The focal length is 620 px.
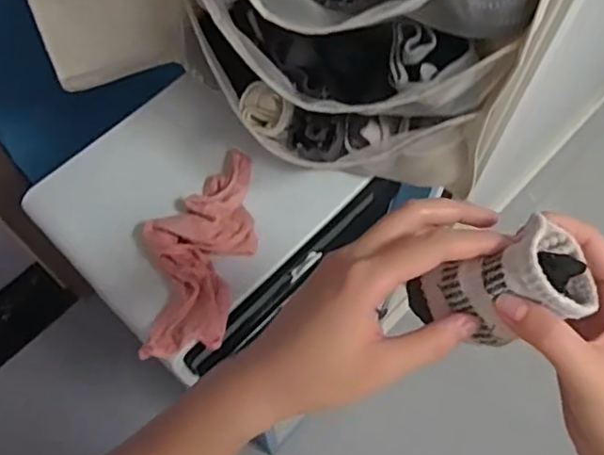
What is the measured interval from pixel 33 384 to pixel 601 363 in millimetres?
1548

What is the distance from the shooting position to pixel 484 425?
4.415 feet

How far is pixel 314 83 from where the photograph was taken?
50.9cm

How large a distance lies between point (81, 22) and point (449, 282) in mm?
417

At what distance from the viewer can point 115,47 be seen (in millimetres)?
594

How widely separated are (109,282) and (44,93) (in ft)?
1.426

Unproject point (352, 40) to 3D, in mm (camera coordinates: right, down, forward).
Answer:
(37, -138, 459)

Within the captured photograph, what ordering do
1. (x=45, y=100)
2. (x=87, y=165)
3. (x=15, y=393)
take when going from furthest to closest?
1. (x=15, y=393)
2. (x=45, y=100)
3. (x=87, y=165)

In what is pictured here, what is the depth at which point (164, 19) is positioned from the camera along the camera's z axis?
0.573 meters

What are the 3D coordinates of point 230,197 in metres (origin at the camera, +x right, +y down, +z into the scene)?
(-0.072, -0.031, 0.632)

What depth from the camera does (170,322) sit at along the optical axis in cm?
57.3

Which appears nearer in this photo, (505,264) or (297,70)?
(505,264)

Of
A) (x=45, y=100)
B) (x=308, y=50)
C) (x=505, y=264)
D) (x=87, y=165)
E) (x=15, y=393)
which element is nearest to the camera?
(x=505, y=264)

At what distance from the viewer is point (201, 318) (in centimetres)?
58.0

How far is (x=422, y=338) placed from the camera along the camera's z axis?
0.293m

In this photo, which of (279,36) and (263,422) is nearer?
(263,422)

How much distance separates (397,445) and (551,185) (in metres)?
0.900

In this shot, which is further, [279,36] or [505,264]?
[279,36]

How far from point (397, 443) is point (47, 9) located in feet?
3.770

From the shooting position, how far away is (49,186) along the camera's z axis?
0.655m

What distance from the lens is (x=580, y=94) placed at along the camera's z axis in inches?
62.91

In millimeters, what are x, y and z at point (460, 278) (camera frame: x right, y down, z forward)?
(76, 24, 296)

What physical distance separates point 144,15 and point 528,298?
1.410 feet
